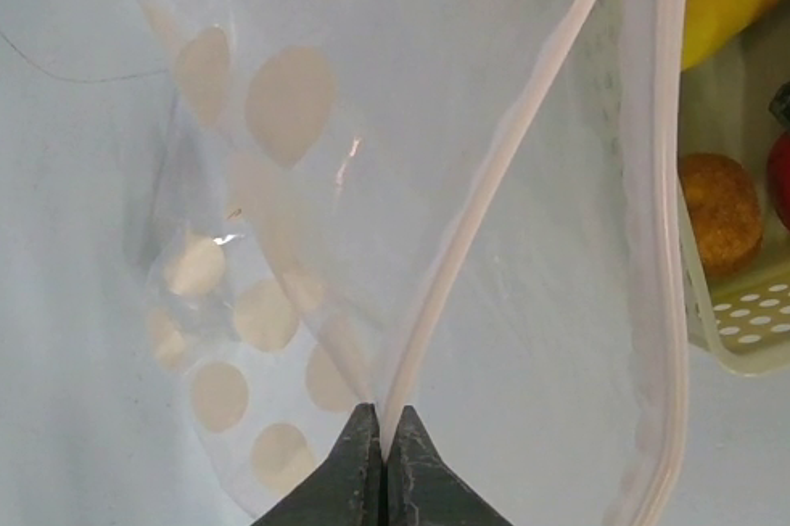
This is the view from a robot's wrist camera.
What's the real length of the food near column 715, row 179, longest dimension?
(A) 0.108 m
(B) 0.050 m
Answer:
B
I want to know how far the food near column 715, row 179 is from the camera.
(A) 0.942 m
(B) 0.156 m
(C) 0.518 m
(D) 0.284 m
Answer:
D
